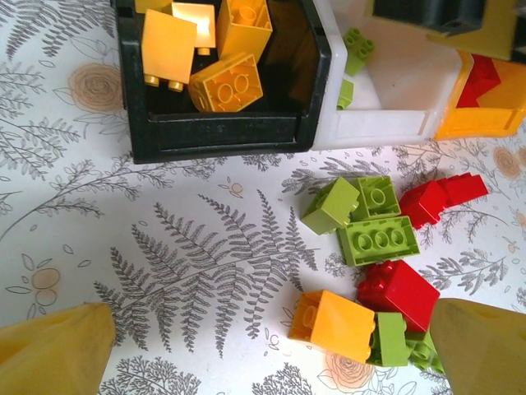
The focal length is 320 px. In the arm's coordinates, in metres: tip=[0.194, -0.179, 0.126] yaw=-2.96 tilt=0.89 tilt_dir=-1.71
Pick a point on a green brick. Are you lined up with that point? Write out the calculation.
Green brick: at (376, 240)
Spot straight below the gripper: (201, 320)
Gap right in the image ≈ 0.131 m
Gap up in the image ≈ 0.058 m
Image right, in the arm's axes = (cos(yaw), sin(yaw)) = (cos(-2.96), sin(-2.96)) = (-0.984, -0.181)
Image up, in the arm's axes = (-sin(yaw), cos(yaw)) = (0.181, -0.984)
Move = gap right × image right + gap up × image up = 0.131 × (-0.984, -0.181) + 0.058 × (0.181, -0.984) = (-0.118, -0.081) m
Target = tip + move = (0.194, -0.179) + (-0.118, -0.081) = (0.076, -0.260) m
Length of the move = √((-0.118)² + (-0.081)²) = 0.143 m
Lined up (within 0.02 m)? 0.143 ≥ 0.02, so no
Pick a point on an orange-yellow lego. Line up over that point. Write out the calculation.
Orange-yellow lego: at (339, 325)
Spot straight below the gripper: (201, 320)
Gap right in the image ≈ 0.076 m
Gap up in the image ≈ -0.003 m
Image right, in the arm's axes = (cos(yaw), sin(yaw)) = (cos(-2.96), sin(-2.96)) = (-0.984, -0.181)
Image up, in the arm's axes = (-sin(yaw), cos(yaw)) = (0.181, -0.984)
Move = gap right × image right + gap up × image up = 0.076 × (-0.984, -0.181) + (-0.003) × (0.181, -0.984) = (-0.075, -0.011) m
Target = tip + move = (0.194, -0.179) + (-0.075, -0.011) = (0.119, -0.190) m
Length of the move = √((-0.075)² + (-0.011)²) = 0.076 m
Lined up to begin with (within 0.02 m)? 0.076 ≥ 0.02, so no
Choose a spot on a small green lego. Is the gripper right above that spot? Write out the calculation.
Small green lego: at (334, 202)
Spot straight below the gripper: (201, 320)
Gap right in the image ≈ 0.080 m
Gap up in the image ≈ 0.076 m
Image right, in the arm's axes = (cos(yaw), sin(yaw)) = (cos(-2.96), sin(-2.96)) = (-0.984, -0.181)
Image up, in the arm's axes = (-sin(yaw), cos(yaw)) = (0.181, -0.984)
Move = gap right × image right + gap up × image up = 0.080 × (-0.984, -0.181) + 0.076 × (0.181, -0.984) = (-0.065, -0.089) m
Target = tip + move = (0.194, -0.179) + (-0.065, -0.089) = (0.129, -0.268) m
Length of the move = √((-0.065)² + (-0.089)²) = 0.110 m
Lined up (within 0.02 m)? 0.110 ≥ 0.02, so no
